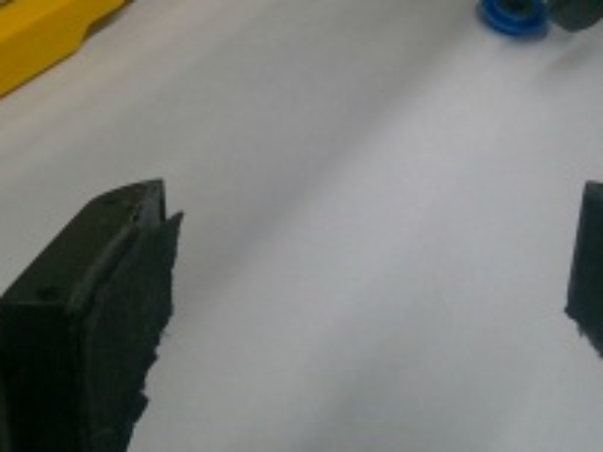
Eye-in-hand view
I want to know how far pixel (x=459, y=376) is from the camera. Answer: 19.0 cm
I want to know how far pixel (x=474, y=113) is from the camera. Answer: 24.8 cm
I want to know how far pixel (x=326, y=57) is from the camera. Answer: 26.3 cm
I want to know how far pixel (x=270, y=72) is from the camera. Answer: 25.7 cm
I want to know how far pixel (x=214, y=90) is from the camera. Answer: 25.1 cm
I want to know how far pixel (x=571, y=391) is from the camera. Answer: 18.9 cm
